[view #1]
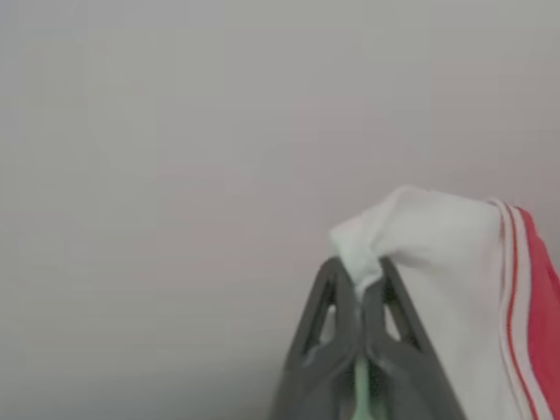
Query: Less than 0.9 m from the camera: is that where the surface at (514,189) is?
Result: yes
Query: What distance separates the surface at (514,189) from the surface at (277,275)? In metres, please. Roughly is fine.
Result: 0.18 m
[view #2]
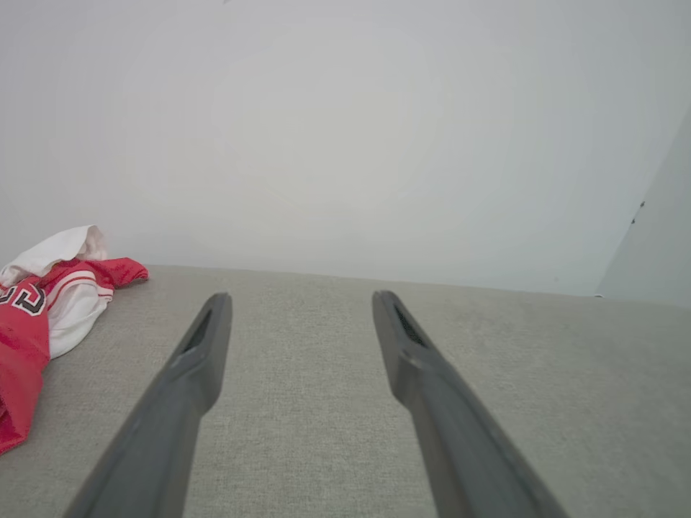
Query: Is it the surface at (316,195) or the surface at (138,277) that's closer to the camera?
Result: the surface at (138,277)
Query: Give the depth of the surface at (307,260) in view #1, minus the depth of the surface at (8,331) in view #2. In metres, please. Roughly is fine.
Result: 0.17 m
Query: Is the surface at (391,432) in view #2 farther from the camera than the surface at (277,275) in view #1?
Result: no
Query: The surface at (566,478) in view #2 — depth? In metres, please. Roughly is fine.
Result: 0.24 m
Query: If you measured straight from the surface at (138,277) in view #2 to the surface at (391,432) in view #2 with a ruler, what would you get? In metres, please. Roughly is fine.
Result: 0.30 m
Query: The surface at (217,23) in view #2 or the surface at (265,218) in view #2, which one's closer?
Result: the surface at (217,23) in view #2
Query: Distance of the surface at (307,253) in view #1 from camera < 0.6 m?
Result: yes
